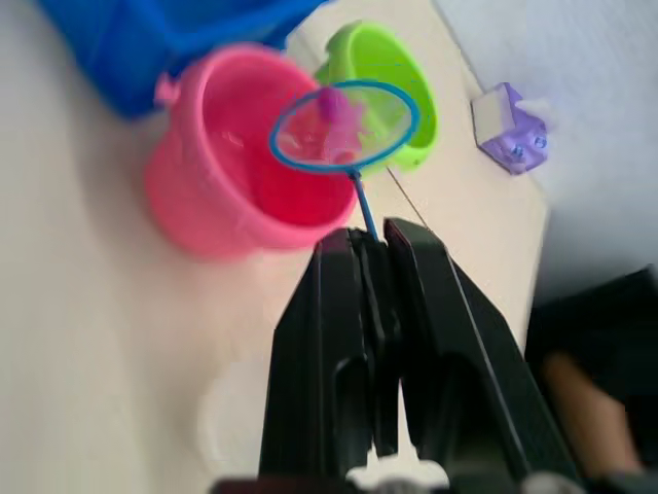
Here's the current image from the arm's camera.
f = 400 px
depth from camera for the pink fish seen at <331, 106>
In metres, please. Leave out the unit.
0.202
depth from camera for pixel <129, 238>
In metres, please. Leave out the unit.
0.229
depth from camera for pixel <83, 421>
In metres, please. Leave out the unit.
0.192
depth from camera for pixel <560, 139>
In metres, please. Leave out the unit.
0.689
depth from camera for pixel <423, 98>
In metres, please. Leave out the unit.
0.352
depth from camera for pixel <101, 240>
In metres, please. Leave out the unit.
0.219
